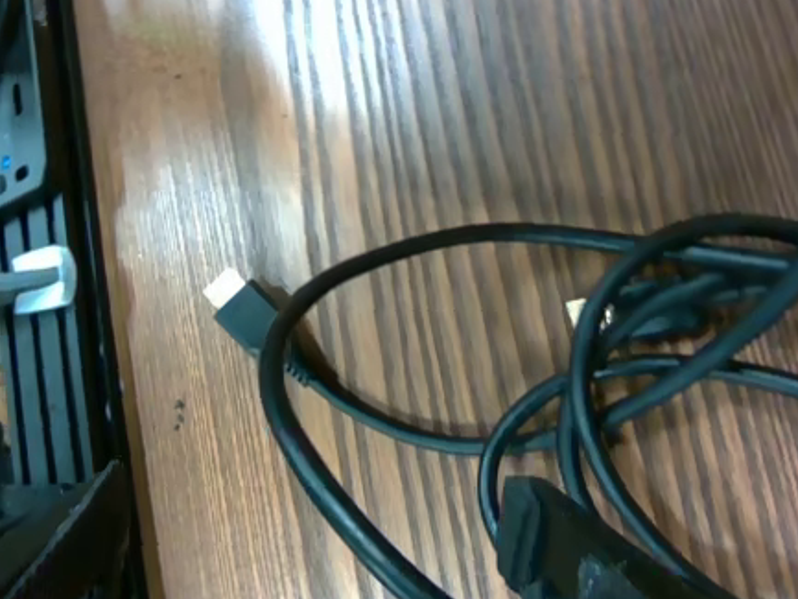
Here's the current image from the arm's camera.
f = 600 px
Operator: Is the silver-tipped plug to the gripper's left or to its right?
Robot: left
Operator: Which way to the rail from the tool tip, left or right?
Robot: left
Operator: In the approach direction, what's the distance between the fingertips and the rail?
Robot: 0.181 m
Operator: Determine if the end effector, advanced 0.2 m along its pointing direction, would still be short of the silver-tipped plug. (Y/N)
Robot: N
